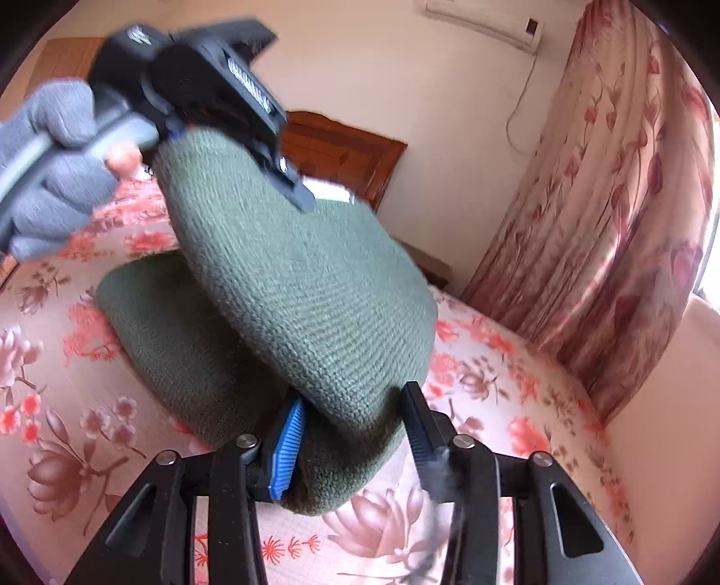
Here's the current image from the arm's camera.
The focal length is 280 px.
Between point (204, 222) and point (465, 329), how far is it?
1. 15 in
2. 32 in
1
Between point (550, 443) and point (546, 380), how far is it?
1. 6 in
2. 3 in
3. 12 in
1
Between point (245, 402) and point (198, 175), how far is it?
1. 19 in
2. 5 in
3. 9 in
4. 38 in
2
